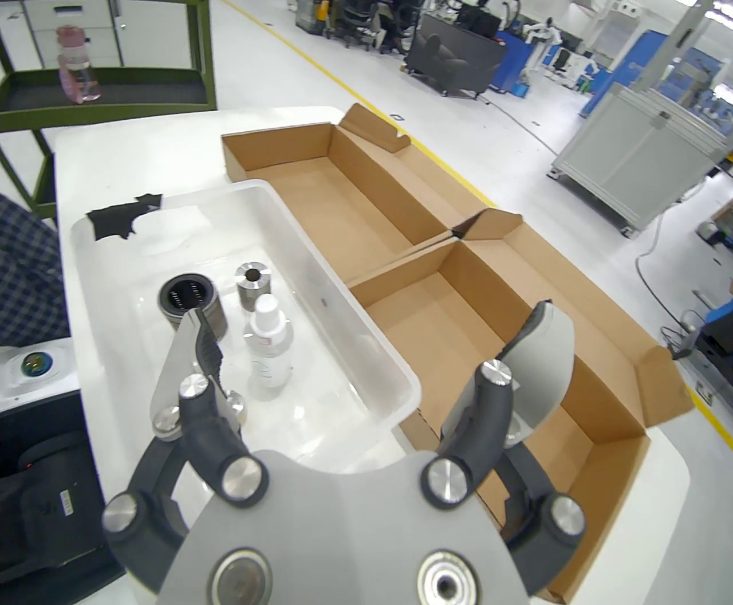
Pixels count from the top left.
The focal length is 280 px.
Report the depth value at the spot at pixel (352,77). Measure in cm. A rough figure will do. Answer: 260 cm
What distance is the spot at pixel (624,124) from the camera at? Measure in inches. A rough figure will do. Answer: 69 in
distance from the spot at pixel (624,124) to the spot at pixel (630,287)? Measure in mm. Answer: 1174 mm
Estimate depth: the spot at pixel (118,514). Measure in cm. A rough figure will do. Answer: 6 cm
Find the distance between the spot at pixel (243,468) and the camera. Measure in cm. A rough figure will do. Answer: 6 cm
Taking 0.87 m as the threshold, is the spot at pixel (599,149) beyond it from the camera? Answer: yes
